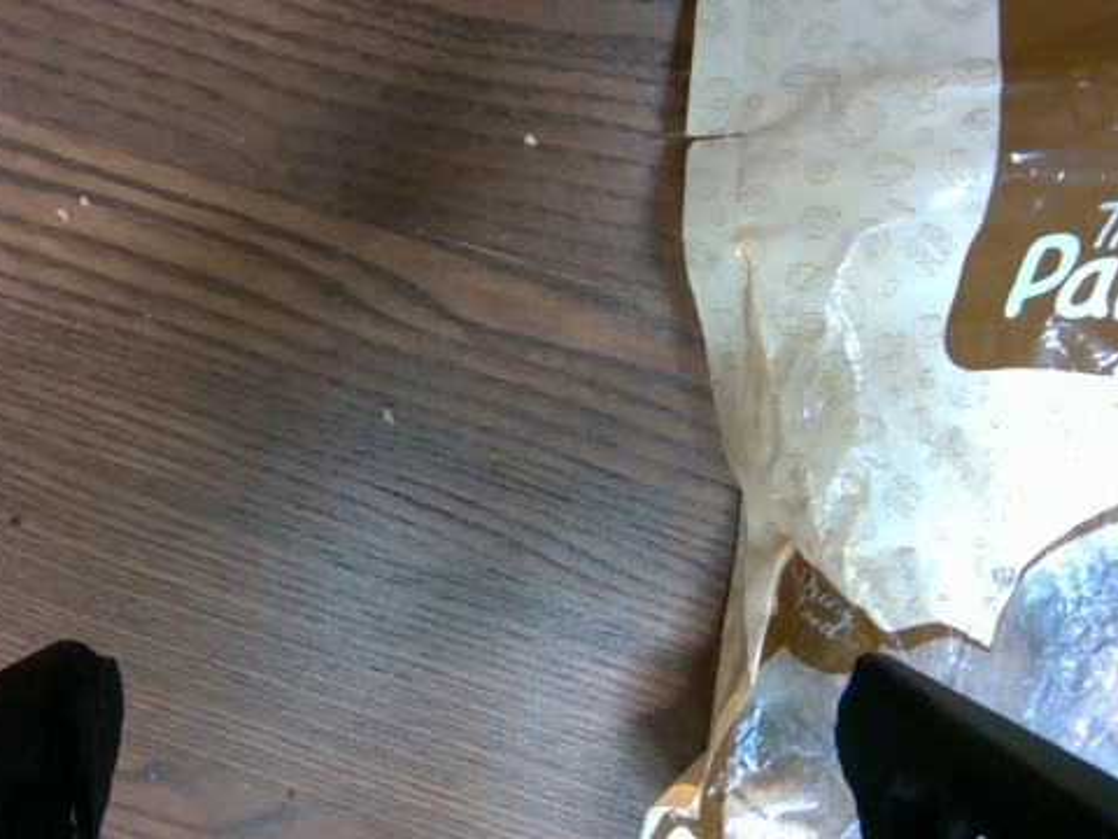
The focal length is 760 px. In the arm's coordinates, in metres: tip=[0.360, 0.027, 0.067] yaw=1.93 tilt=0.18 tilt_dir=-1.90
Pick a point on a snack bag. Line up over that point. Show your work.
Snack bag: at (951, 159)
Where the gripper would land: (512, 464)
Offset right in the image ≈ 0.065 m
Offset up in the image ≈ 0.063 m
Image right, in the arm's axes = (cos(yaw), sin(yaw)) = (cos(1.93), sin(1.93)) = (-0.352, 0.936)
Image up, in the arm's axes = (-sin(yaw), cos(yaw)) = (-0.936, -0.352)
Move = offset right × image right + offset up × image up = 0.065 × (-0.352, 0.936) + 0.063 × (-0.936, -0.352) = (-0.082, 0.039) m
Target = tip + move = (0.360, 0.027) + (-0.082, 0.039) = (0.278, 0.066) m
Distance to move = √((-0.082)² + 0.039²) = 0.091 m
Lined up to begin with (within 0.02 m)? 0.091 ≥ 0.02, so no
